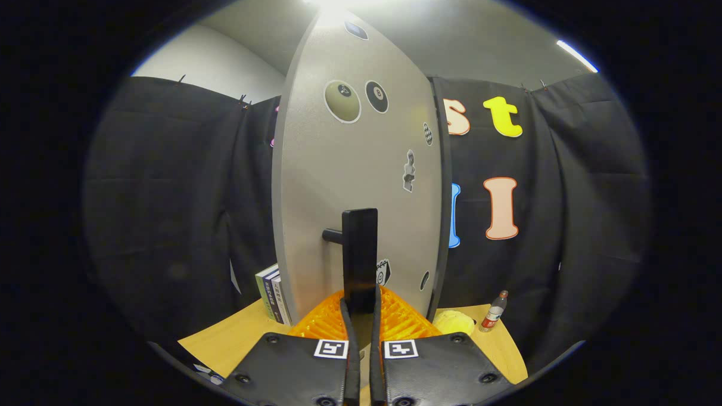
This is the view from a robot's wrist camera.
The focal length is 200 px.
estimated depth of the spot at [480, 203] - 63 centimetres
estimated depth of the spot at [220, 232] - 72 centimetres
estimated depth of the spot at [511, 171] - 58 centimetres
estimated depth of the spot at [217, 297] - 64 centimetres
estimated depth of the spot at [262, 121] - 77 centimetres
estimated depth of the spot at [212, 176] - 69 centimetres
